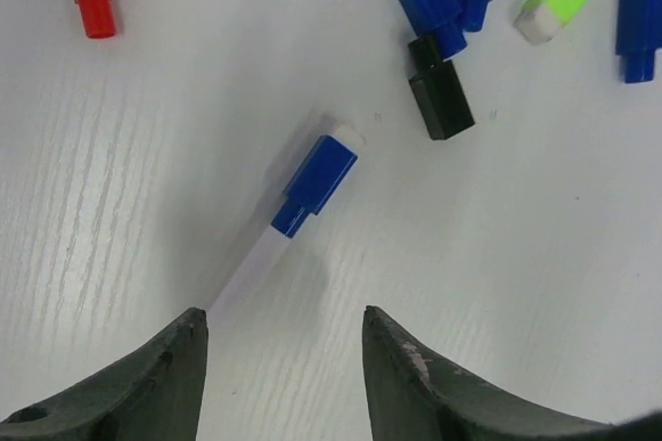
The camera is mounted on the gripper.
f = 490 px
From the TCP, which is closer: the blue cap at <331, 158> or the thin white pen barrel at <270, 246>?
A: the thin white pen barrel B: the blue cap
A
Tell me how far the end effector's fingertips are from the red cap at <96, 27>.
A: 1.1 cm B: 10.2 cm C: 2.3 cm D: 4.9 cm
B
